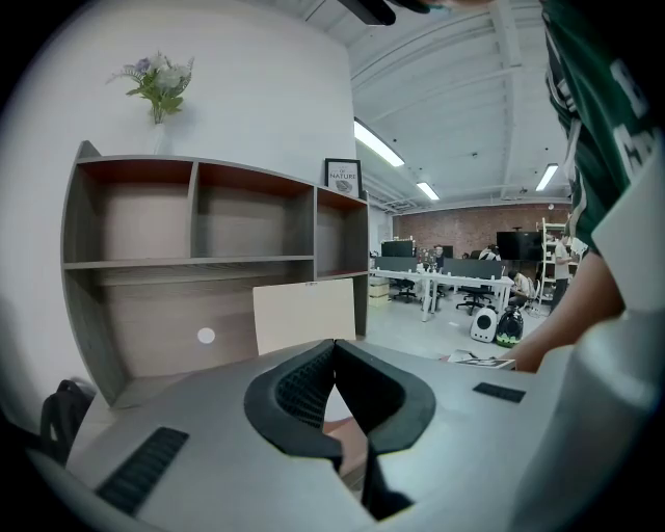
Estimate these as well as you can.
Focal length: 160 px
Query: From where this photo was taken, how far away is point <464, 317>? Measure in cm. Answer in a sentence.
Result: Point <464, 317> sits about 223 centimetres away.
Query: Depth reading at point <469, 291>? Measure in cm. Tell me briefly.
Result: Maybe 248 centimetres.
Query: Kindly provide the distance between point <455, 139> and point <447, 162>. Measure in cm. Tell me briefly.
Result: Somewhere around 76 centimetres.
